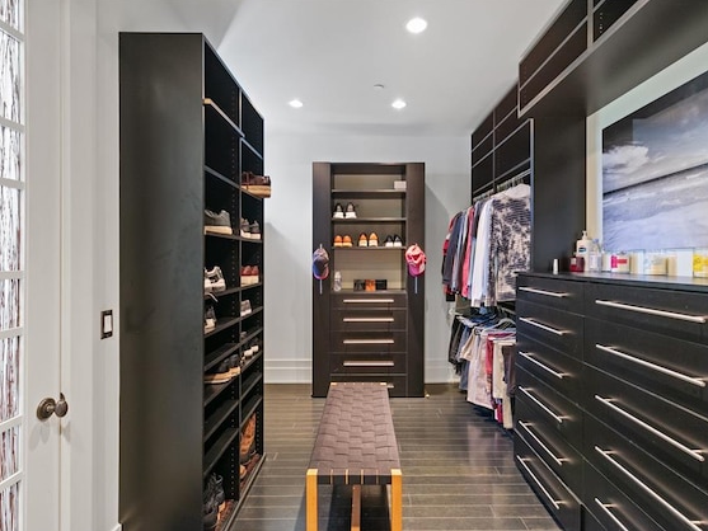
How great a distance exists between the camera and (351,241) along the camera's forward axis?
14.0 feet

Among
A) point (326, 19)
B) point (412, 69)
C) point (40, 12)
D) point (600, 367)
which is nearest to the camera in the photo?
point (40, 12)

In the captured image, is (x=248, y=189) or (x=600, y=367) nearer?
(x=600, y=367)

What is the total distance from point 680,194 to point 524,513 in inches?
70.8

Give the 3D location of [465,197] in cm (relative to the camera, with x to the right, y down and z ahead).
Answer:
(129, -78, 460)

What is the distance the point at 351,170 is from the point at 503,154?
1.56 metres

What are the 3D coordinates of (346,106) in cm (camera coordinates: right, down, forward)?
(-7, -146, 370)

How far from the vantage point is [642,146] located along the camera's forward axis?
2.02 m

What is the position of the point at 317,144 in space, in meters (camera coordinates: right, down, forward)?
(-0.41, -1.38, 4.59)

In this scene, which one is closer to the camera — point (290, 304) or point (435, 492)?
point (435, 492)

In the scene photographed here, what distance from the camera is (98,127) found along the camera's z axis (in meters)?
1.62

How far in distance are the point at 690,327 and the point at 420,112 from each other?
3.12m

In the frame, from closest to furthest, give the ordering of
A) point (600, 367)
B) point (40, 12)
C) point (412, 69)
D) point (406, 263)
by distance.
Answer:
point (40, 12) < point (600, 367) < point (412, 69) < point (406, 263)

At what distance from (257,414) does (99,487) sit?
1.17 metres

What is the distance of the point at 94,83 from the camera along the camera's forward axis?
1566 mm

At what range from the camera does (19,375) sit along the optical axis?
120cm

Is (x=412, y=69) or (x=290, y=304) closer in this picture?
(x=412, y=69)

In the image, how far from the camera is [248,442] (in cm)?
258

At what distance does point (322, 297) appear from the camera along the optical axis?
4.07 meters

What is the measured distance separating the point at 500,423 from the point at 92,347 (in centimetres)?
304

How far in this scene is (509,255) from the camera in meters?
3.11

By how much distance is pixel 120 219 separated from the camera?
1.74 metres

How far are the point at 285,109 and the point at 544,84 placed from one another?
2361 millimetres
